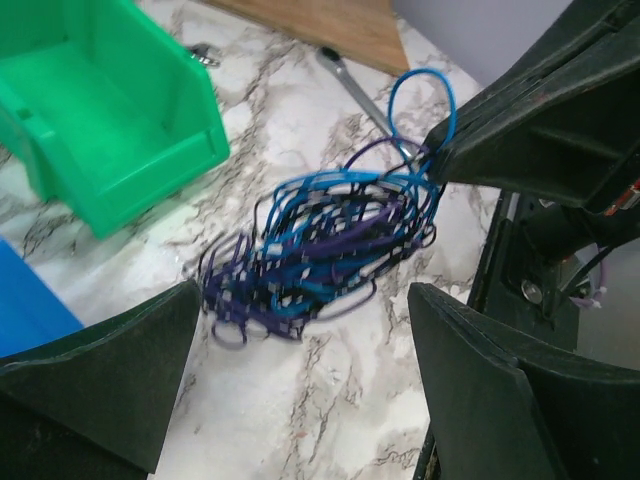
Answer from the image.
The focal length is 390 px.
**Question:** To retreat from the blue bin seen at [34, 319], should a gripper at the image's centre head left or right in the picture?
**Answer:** right

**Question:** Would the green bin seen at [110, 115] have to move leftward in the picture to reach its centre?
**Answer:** no

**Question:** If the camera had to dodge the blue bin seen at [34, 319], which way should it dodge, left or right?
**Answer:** right

